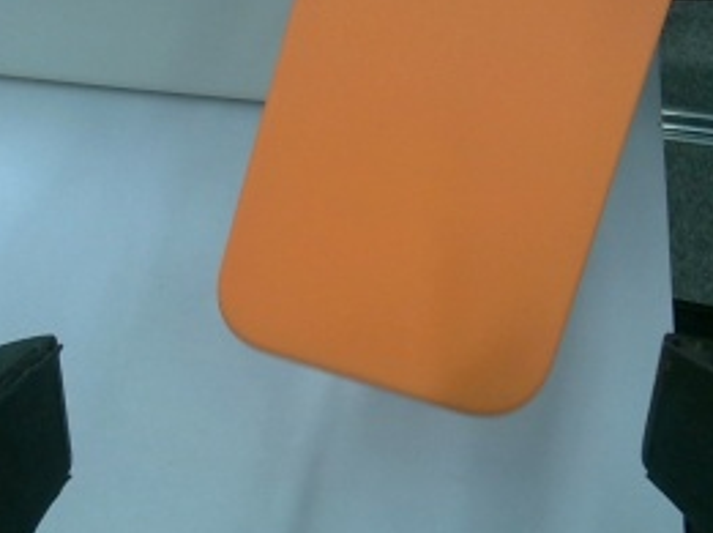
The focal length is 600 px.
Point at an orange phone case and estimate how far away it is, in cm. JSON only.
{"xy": [454, 94], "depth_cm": 12.3}
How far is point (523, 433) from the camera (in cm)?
20.3
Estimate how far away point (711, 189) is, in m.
1.02
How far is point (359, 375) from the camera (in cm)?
13.0
